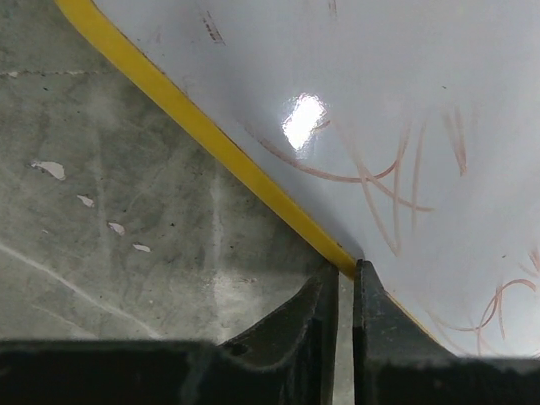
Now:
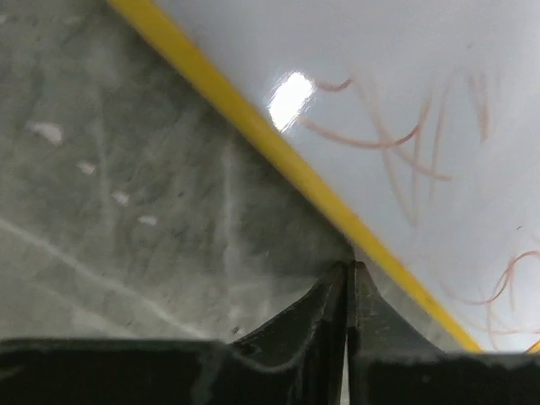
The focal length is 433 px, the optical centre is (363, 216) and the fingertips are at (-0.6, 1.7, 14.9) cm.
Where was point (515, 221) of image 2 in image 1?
[500, 250]
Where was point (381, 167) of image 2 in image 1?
[363, 199]
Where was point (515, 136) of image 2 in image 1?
[494, 170]
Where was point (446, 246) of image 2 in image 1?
[431, 276]
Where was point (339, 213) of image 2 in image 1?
[323, 242]
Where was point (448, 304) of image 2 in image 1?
[436, 330]
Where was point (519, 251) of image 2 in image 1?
[506, 279]
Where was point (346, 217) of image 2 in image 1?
[330, 246]
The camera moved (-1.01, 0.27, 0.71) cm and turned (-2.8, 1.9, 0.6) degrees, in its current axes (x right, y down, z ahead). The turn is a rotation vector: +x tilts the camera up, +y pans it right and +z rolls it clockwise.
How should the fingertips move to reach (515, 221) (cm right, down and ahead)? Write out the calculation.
Same point in image 1: (500, 250)
Lens distortion: small
Corrected for the turn = (500, 250) rotated by (2.8, -1.9, -0.6) degrees = (484, 227)
Disparity in x = 484 − 515 = -31 px
Pixels from centre = 484 − 363 = 121 px
Depth = (focal length × move right − pixels from centre × move ahead) ÷ disparity = (433 × (-1.01) − 121 × 0.71) ÷ (-31) = (-437.33 − 85.91) ÷ (-31) = -523.24 ÷ (-31) = 16.9 cm
Right of the camera = (x − centre x) × depth ÷ focal length = (515 − 363) × 16.9 ÷ 433 = 5.9 cm
Down from the camera = (y − centre y) × depth ÷ focal length = (221 − 216) × 16.9 ÷ 433 = 0.2 cm
Offset = (right, down, depth) − fingertips = (5.9, 0.2, 16.9) − (-0.6, 1.7, 14.9) = (6.5, -1.5, 2.0) cm
If I closed now, would that point be between the fingertips? no
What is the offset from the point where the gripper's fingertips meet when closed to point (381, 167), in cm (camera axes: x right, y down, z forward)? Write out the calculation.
Same point in image 1: (363, 199)
Lens distortion: small
Corrected for the turn = (363, 199) rotated by (2.8, -1.9, -0.6) degrees = (348, 178)
Disparity in x = 348 − 381 = -33 px
Pixels from centre = 348 − 363 = -15 px
Depth = (focal length × move right − pixels from centre × move ahead) ÷ disparity = (433 × (-1.01) − (-15) × 0.71) ÷ (-33) = (-437.33 − (-10.65)) ÷ (-33) = -426.68 ÷ (-33) = 12.9 cm
Right of the camera = (x − centre x) × depth ÷ focal length = (381 − 363) × 12.9 ÷ 433 = 0.5 cm
Down from the camera = (y − centre y) × depth ÷ focal length = (167 − 216) × 12.9 ÷ 433 = -1.5 cm
Offset = (right, down, depth) − fingertips = (0.5, -1.5, 12.9) − (-0.6, 1.7, 14.9) = (1.1, -3.2, -2.0) cm
If I closed now, would that point be between the fingertips? no
